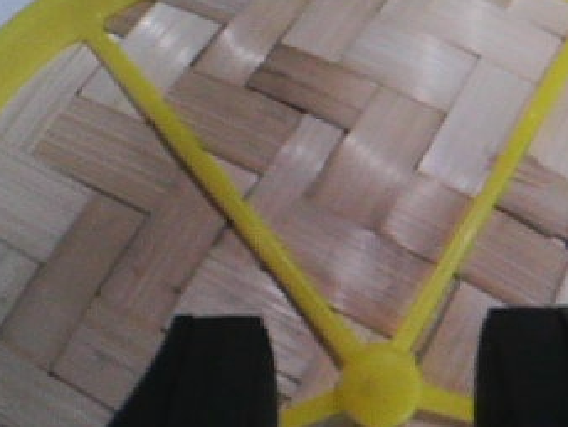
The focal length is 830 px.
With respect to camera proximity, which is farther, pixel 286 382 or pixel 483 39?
pixel 483 39

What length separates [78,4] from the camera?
182 millimetres

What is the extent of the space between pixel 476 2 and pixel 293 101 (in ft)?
0.169

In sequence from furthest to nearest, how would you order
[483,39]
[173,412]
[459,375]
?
[483,39] → [459,375] → [173,412]

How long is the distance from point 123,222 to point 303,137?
40 millimetres

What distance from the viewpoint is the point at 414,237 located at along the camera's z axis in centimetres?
16.6

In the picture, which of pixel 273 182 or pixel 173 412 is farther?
pixel 273 182

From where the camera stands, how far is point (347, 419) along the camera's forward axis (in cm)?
15.9

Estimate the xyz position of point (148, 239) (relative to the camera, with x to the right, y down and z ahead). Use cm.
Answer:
(-2.6, 0.5, 16.7)

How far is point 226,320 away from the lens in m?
0.116

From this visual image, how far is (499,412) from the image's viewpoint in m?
0.103

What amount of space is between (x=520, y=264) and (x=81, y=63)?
0.331 ft

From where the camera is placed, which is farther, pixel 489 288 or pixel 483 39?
pixel 483 39

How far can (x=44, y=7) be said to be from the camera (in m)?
0.181

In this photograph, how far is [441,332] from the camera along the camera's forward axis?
0.161 metres

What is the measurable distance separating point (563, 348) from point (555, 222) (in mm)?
67

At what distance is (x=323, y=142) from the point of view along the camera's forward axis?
0.173 meters

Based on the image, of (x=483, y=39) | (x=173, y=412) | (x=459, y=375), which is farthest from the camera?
(x=483, y=39)

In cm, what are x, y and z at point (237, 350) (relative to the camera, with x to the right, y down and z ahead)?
(-0.6, 1.7, 10.9)

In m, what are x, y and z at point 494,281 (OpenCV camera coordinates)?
(0.042, 0.014, 0.164)

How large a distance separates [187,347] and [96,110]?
8.1cm

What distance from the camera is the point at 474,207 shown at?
0.169 metres
